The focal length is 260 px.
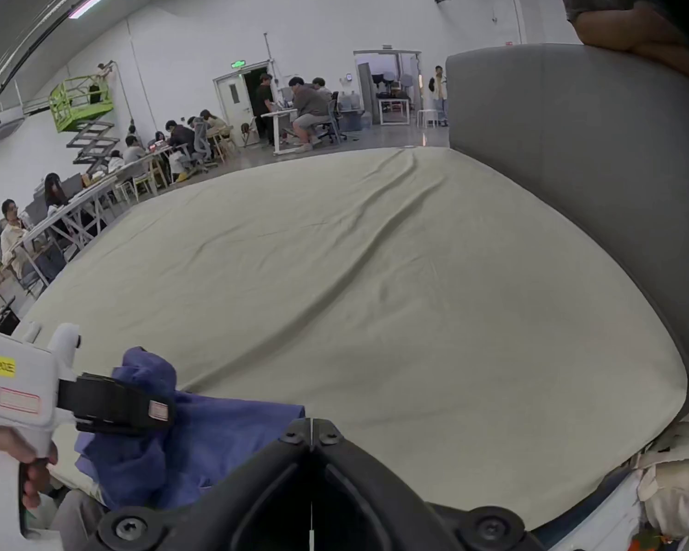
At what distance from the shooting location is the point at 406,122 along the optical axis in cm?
622.1

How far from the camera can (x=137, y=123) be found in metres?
4.91

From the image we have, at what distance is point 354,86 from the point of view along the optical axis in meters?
5.57

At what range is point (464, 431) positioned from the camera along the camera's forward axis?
223mm

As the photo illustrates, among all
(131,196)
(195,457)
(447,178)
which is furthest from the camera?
(131,196)

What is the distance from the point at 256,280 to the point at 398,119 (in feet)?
23.98

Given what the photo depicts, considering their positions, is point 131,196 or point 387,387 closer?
point 387,387

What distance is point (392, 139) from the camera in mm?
4409

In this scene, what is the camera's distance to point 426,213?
609 millimetres

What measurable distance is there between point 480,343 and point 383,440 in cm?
17.8

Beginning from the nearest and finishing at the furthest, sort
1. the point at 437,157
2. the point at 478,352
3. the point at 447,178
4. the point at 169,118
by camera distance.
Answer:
the point at 478,352 → the point at 447,178 → the point at 437,157 → the point at 169,118

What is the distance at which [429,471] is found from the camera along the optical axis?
0.642 ft

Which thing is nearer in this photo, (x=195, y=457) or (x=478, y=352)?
(x=195, y=457)

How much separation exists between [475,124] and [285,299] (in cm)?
110.7

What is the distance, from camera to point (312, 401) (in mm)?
267

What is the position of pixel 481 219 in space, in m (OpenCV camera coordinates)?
(0.330, -0.140, 0.576)

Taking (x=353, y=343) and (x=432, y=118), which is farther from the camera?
(x=432, y=118)

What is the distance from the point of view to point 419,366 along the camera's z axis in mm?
294

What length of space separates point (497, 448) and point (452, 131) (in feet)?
4.56

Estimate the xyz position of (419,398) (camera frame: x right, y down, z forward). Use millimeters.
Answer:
(86, 132, 260)

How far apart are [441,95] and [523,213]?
706.8cm

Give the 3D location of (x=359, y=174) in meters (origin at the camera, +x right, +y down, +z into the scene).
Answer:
(0.060, -0.360, 0.901)

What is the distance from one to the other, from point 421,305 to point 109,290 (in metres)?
0.75
